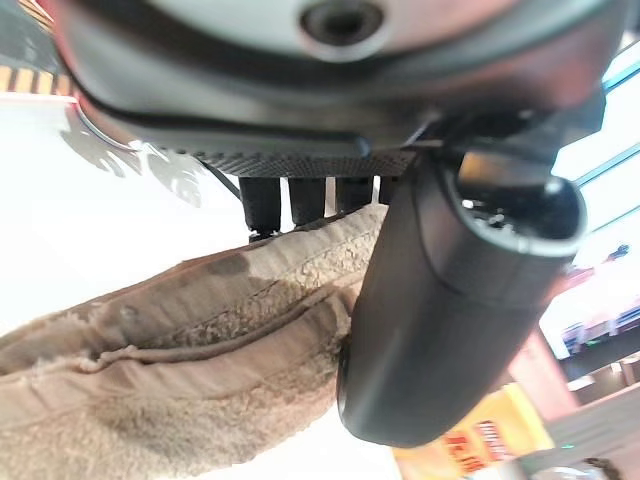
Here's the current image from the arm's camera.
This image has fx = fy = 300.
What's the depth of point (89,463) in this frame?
9.4 cm.
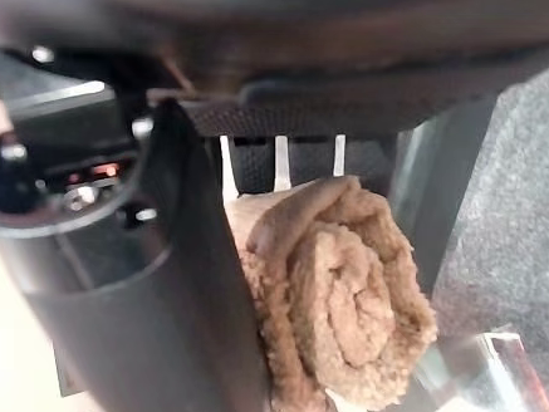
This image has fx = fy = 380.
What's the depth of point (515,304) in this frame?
56.5 cm.
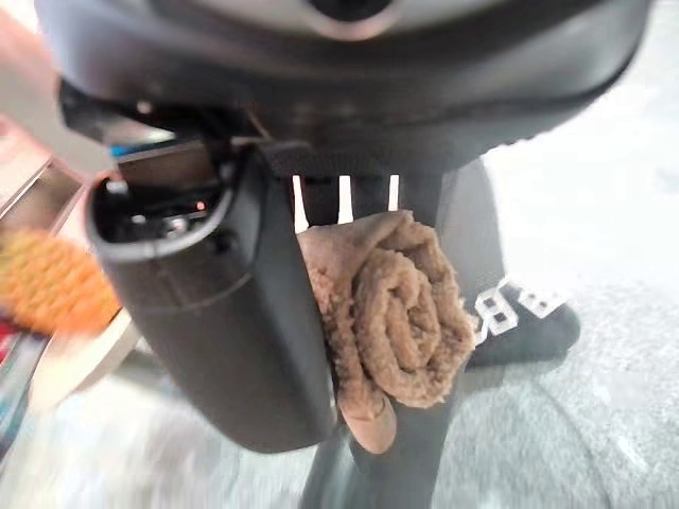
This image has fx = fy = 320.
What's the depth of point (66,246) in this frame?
34.7 cm.
